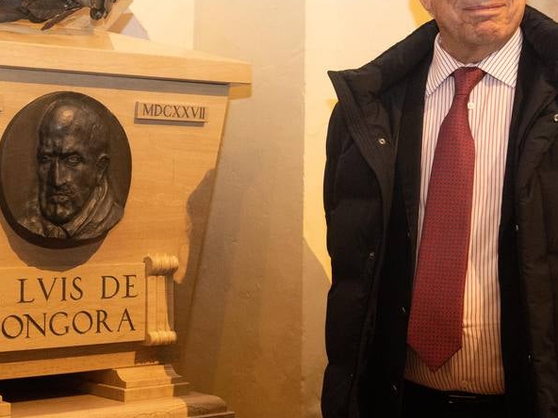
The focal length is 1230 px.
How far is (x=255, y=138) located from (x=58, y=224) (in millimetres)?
761

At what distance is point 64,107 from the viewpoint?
2189 mm

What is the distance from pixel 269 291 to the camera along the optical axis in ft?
9.19

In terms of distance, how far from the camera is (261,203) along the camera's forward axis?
2823 mm

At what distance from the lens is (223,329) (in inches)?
115

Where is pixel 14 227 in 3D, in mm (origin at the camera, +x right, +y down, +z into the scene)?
(-471, 33, 2172)

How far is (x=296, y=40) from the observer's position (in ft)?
8.98

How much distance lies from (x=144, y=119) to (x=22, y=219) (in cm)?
32

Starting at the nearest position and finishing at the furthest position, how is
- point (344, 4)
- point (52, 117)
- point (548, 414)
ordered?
point (548, 414)
point (52, 117)
point (344, 4)

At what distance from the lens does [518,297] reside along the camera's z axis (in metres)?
1.93

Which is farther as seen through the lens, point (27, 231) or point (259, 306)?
point (259, 306)

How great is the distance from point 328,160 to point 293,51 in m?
0.57

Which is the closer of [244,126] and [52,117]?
[52,117]

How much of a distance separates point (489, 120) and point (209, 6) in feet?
3.91

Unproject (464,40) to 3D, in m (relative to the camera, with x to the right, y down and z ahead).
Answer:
(0.31, -0.28, 2.08)

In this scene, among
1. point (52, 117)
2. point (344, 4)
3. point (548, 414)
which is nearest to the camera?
point (548, 414)

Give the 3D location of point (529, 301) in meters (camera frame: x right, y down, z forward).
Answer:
(0.38, 0.14, 1.88)

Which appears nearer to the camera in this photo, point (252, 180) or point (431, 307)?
point (431, 307)

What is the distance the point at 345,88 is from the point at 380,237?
276 millimetres

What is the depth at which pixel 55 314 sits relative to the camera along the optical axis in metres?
2.23

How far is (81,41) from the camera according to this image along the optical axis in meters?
2.30

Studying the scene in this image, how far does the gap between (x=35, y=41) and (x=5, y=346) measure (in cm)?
55

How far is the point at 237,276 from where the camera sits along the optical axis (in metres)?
2.89
